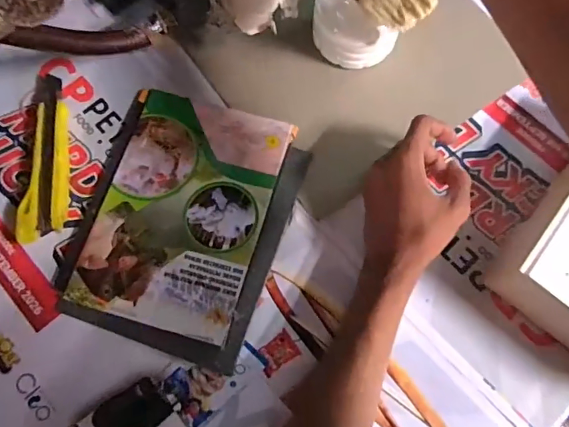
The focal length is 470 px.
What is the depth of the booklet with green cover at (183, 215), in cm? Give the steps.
Edge pixels: (226, 107), (138, 342)
Actual size across the line of sight ≈ 22.8 cm
Size in pixels = √((226 − 138)² + (342 − 107)²) = 251 px
Depth = focal length × actual size ÷ size in pixels = 470 × 22.8 ÷ 251 = 42.7 cm
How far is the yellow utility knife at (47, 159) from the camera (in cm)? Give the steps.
Edge pixels: (55, 76), (30, 243)
Actual size across the line of sight ≈ 15.8 cm
Size in pixels = √((55 − 30)² + (243 − 76)²) = 169 px
Depth = focal length × actual size ÷ size in pixels = 470 × 15.8 ÷ 169 = 43.9 cm
